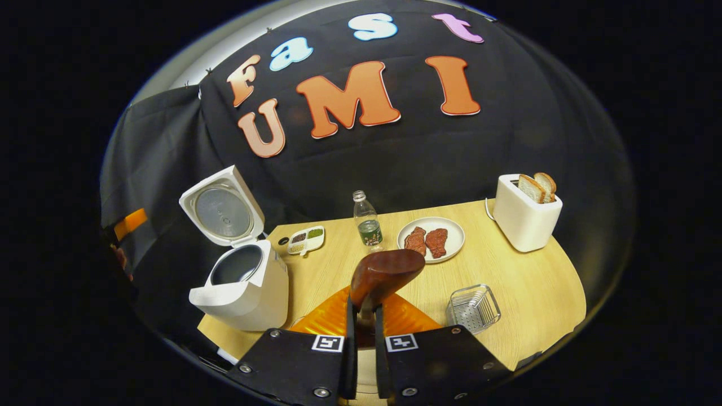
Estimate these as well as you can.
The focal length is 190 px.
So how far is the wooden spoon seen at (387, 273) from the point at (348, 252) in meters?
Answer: 0.532
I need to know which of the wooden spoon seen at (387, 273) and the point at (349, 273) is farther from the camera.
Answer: point at (349, 273)
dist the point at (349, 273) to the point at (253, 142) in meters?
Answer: 0.845
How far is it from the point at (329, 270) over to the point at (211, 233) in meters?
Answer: 0.415
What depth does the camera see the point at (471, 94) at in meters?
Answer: 0.440
